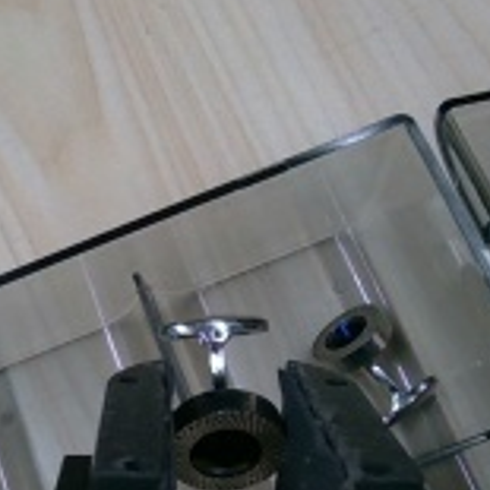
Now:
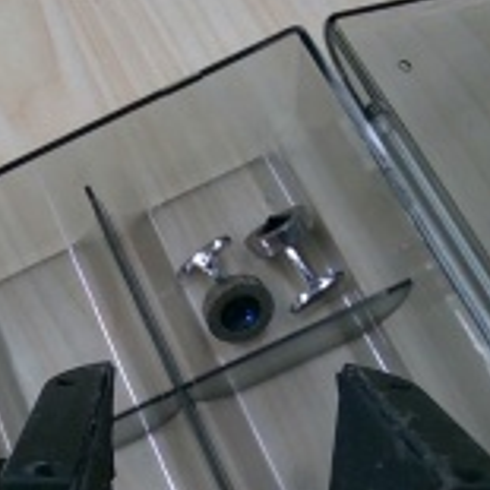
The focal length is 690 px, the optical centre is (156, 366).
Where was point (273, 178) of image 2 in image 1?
[344, 262]
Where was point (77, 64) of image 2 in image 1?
[122, 106]
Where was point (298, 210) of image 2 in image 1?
[375, 311]
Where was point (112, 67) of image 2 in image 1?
[162, 113]
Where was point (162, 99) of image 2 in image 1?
[237, 190]
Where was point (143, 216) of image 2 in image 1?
[193, 296]
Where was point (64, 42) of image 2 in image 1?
[109, 78]
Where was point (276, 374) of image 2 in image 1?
out of view
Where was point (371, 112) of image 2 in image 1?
out of view
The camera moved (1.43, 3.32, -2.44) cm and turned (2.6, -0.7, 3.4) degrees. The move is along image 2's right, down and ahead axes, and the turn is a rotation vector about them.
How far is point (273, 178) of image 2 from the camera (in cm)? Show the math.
Match in image 1: (344, 262)
Lens distortion: small
With the camera's turn undone = (344, 262) rotated by (-2.6, 0.7, -3.4) degrees = (346, 282)
Disparity in y = 282 - 178 = 104 px
Pixels from centre = 282 - 366 = -84 px
Depth = (focal length * move down - pixels from centre * move ahead) / disparity = (690 * 3.32 - (-84) * (-2.44)) / 104 = (2290.8 - 204.96) / 104 = 2085.84 / 104 = 20.1 cm
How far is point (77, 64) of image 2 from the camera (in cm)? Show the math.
Match in image 1: (122, 106)
Lens distortion: small
With the camera's turn undone = (122, 106) rotated by (-2.6, 0.7, -3.4) degrees = (117, 143)
Disparity in y = 143 - 64 = 79 px
Pixels from centre = 143 - 366 = -223 px
Depth = (focal length * move down - pixels from centre * move ahead) / disparity = (690 * 3.32 - (-223) * (-2.44)) / 79 = (2290.8 - 544.12) / 79 = 1746.68 / 79 = 22.1 cm
